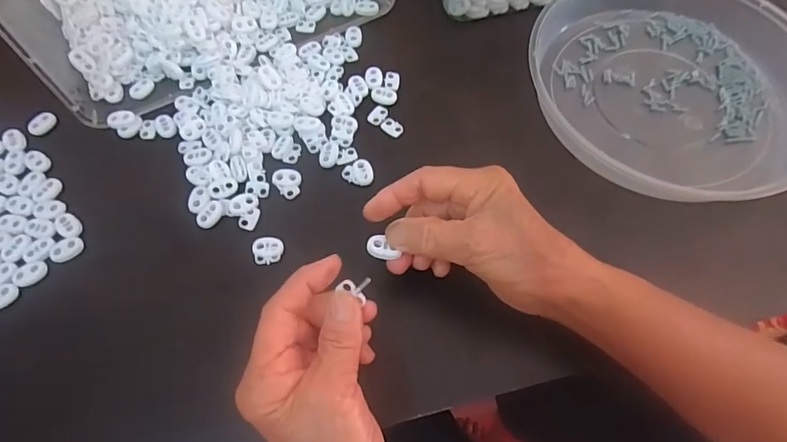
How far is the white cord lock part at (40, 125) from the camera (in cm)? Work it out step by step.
Edge pixels: (29, 133), (54, 114)
Actual size ≈ 2.7 cm
Size in the image = sqrt((54 - 29)^2 + (133 - 114)^2) = 31 px
Focal length ≈ 450 px
Distance from the camera = focal length * actual size / size in the image = 450 * 2.7 / 31 = 39.2 cm
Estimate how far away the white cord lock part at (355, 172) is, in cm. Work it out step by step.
Edge pixels: (341, 172), (373, 172)
Actual size ≈ 2.6 cm
Size in the image = 373 - 341 = 32 px
Distance from the camera = focal length * actual size / size in the image = 450 * 2.6 / 32 = 36.6 cm
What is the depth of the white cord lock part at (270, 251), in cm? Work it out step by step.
Edge pixels: (251, 249), (284, 249)
Actual size ≈ 2.4 cm
Size in the image = 284 - 251 = 33 px
Distance from the camera = focal length * actual size / size in the image = 450 * 2.4 / 33 = 32.7 cm
